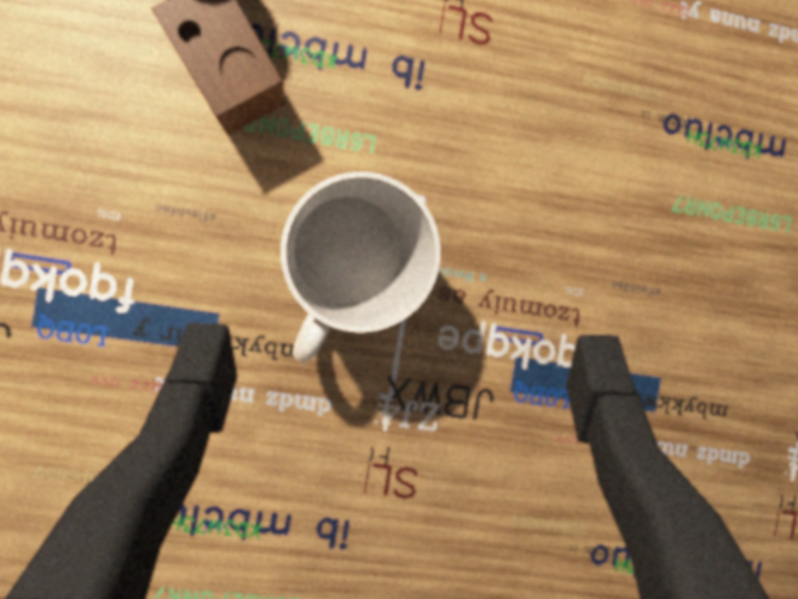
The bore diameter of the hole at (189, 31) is 1.2 cm.
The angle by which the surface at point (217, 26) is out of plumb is 90°.
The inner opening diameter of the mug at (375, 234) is 7.5 cm.
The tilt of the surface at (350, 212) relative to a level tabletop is 0°.
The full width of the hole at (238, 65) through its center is 2.0 cm.
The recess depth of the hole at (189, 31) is 1.1 cm.
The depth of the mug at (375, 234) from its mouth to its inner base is 9.5 cm.
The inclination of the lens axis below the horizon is 81°.
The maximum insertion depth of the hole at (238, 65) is 0.4 cm.
